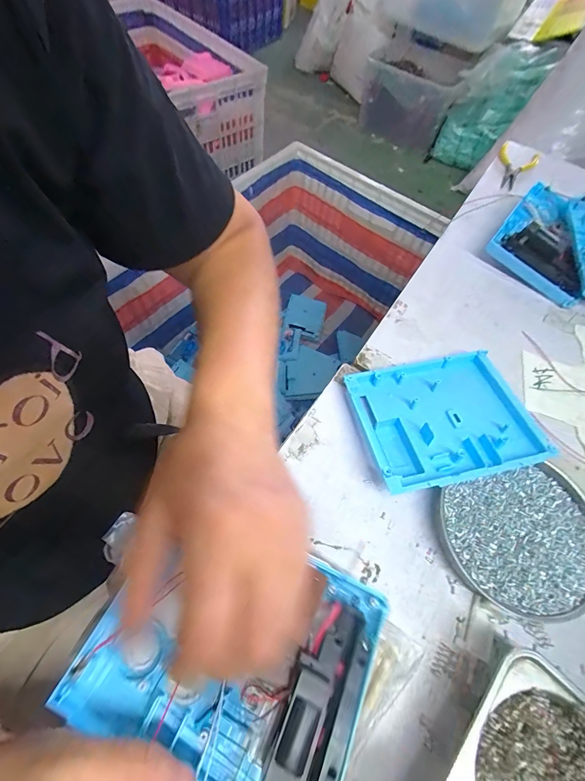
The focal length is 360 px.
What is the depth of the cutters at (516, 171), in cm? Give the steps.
Edge pixels: (501, 188), (539, 155)
Physical span ≈ 8.5 cm
Span in pixels = sqrt((539 - 501)^2 + (188 - 155)^2) = 50 px
Depth = focal length * physical span / span in pixels = 360 * 8.5 / 50 = 61.2 cm
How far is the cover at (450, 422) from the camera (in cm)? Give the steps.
Edge pixels: (344, 380), (556, 453)
Physical span ≈ 21.8 cm
Span in pixels = sqrt((556 - 344)^2 + (453 - 380)^2) = 224 px
Depth = focal length * physical span / span in pixels = 360 * 21.8 / 224 = 35.0 cm
